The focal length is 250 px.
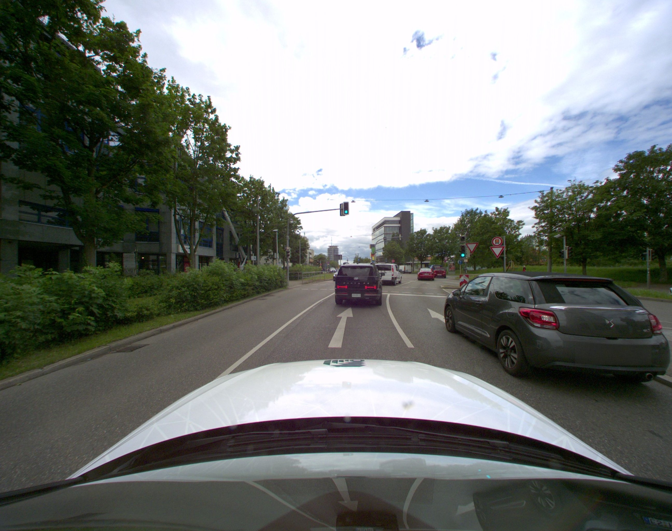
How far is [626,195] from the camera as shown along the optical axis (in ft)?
81.0

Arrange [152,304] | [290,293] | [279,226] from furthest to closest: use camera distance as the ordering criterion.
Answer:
[279,226] > [290,293] > [152,304]

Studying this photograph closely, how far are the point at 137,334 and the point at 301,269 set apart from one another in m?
23.6

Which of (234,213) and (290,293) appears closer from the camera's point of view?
(290,293)

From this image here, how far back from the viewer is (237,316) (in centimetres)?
842

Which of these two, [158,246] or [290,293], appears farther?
[158,246]

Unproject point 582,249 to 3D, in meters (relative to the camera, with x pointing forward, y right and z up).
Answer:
(25.02, 24.08, 1.41)

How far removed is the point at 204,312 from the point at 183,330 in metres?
2.06

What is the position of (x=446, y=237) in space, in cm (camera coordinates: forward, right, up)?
(4827, 2038, 505)

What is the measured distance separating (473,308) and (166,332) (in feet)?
24.9

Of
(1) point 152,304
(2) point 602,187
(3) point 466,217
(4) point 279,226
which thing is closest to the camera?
(1) point 152,304

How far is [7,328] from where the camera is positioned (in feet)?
13.4

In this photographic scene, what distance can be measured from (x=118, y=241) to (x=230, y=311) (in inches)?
299

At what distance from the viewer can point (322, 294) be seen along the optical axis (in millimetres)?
14307

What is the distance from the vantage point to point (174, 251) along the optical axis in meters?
23.3

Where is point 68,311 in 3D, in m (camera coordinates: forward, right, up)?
(5.36, -5.81, -1.00)

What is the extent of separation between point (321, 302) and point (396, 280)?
506 inches

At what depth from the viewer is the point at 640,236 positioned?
26.3 m

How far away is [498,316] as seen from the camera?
12.7 feet

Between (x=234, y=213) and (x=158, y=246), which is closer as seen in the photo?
(x=158, y=246)

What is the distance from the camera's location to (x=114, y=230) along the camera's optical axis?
42.7ft

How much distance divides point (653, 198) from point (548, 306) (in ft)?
107

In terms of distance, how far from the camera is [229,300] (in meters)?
11.3
